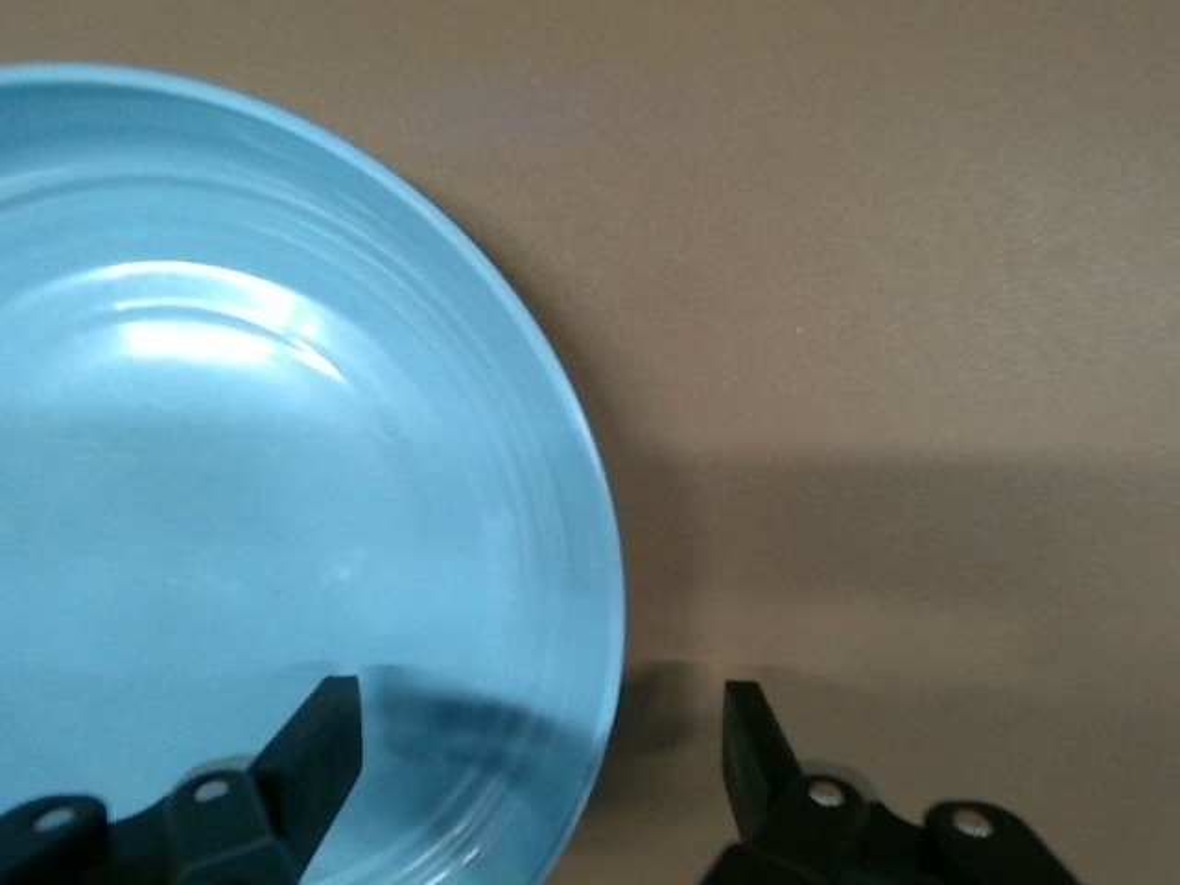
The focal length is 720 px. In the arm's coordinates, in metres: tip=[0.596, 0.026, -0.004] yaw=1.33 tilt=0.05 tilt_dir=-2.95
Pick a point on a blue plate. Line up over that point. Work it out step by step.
Blue plate: at (277, 480)
Going straight down, the gripper lands at: (547, 705)
Error right in the picture ≈ -0.057 m
Error up in the picture ≈ 0.054 m
Picture right, in the arm's axes = (cos(yaw), sin(yaw)) = (cos(1.33), sin(1.33)) = (0.238, 0.971)
Picture up, in the arm's axes = (-sin(yaw), cos(yaw)) = (-0.971, 0.238)
Move = error right * picture right + error up * picture up = -0.057 * (0.238, 0.971) + 0.054 * (-0.971, 0.238) = (-0.066, -0.042) m
Target = tip + move = (0.596, 0.026) + (-0.066, -0.042) = (0.530, -0.016) m
Distance to move = sqrt((-0.066)^2 + (-0.042)^2) = 0.078 m
Lined up before the move (within 0.02 m)? 0.078 >= 0.02, so no
